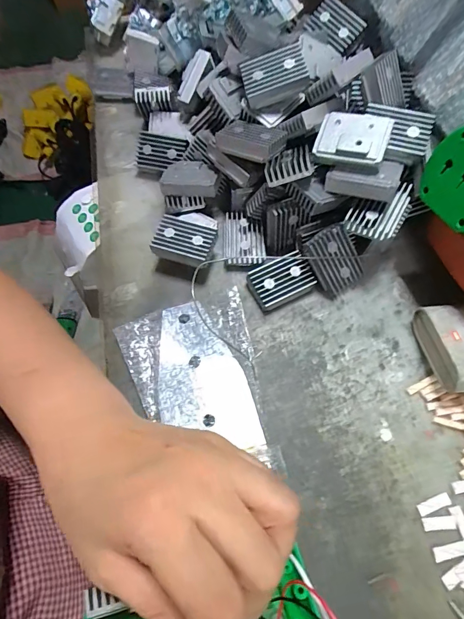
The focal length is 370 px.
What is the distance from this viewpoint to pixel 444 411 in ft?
0.825

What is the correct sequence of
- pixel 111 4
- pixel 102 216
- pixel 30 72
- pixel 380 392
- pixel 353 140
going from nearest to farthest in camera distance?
pixel 353 140 < pixel 380 392 < pixel 102 216 < pixel 111 4 < pixel 30 72

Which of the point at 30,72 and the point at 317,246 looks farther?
the point at 30,72

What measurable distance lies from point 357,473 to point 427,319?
0.116 m

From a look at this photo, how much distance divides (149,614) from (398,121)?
299 millimetres

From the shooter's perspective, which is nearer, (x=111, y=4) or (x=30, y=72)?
(x=111, y=4)

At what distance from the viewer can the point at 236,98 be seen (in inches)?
11.36

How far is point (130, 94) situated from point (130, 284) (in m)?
0.209

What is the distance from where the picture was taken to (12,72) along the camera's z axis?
1460 millimetres

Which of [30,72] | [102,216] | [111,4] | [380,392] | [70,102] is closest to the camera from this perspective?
[380,392]

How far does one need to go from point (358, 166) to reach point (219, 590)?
0.238 meters

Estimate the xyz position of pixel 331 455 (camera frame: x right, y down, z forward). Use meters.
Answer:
(0.066, 0.097, 0.244)

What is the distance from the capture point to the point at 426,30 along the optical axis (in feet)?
0.842

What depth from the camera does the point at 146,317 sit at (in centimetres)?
27.4

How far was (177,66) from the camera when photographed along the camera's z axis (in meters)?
0.365

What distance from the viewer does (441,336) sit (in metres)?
0.243

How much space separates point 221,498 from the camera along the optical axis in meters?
0.151

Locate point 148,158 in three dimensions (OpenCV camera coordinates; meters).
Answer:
(-0.076, -0.136, 0.332)

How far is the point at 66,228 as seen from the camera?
34.0 cm

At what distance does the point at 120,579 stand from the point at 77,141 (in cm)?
142.3

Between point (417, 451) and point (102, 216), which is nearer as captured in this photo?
point (417, 451)

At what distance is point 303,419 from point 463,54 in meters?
0.260

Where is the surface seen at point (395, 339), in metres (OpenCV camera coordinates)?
(0.122, 0.023, 0.275)
